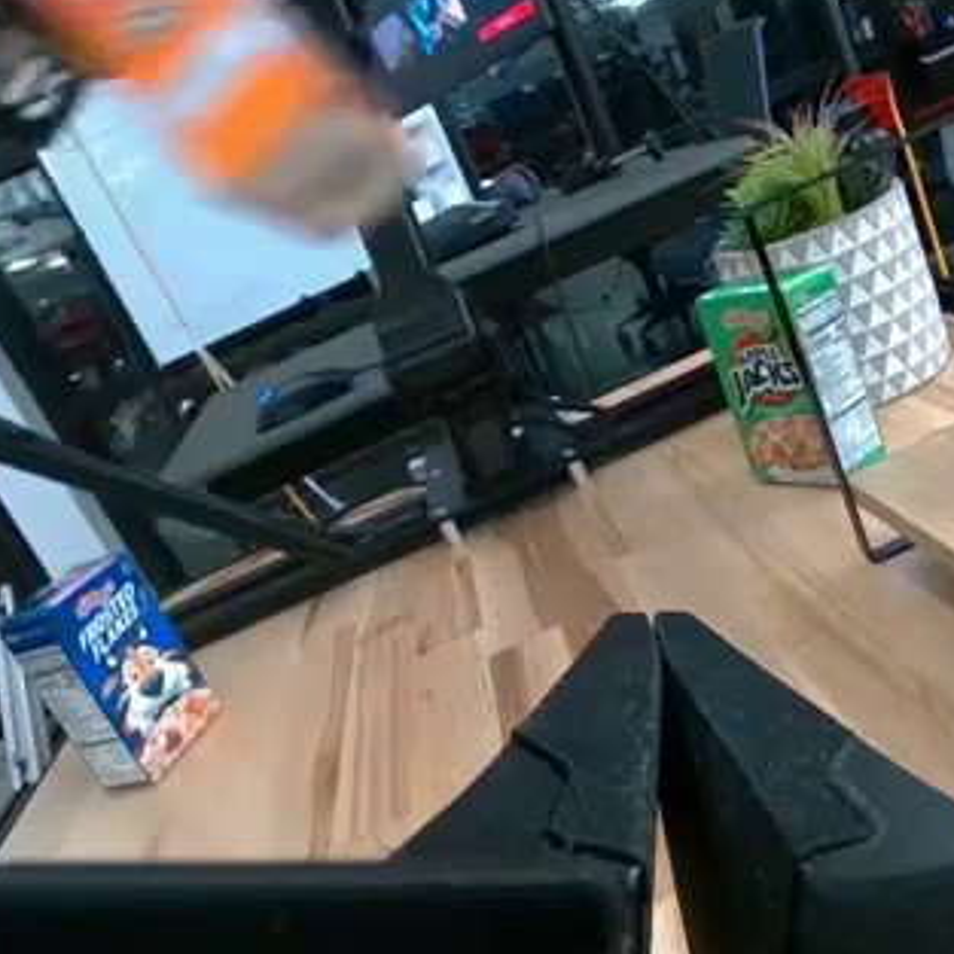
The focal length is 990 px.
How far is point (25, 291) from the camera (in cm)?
277.0
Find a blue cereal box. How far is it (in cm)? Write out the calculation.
Location: (92, 635)
Edges: (55, 585), (173, 762)
Span in the image = sqrt((173 - 55)**2 + (762 - 585)**2) = 213 px
Real span ~ 12.8 cm
Depth = focal length * real span / span in the image = 990 * 12.8 / 213 = 59.5 cm
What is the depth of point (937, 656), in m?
0.40
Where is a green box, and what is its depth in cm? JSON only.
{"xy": [775, 416], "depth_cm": 58.8}
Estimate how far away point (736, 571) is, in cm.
53.6
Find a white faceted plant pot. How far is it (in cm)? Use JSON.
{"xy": [870, 242], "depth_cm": 61.9}
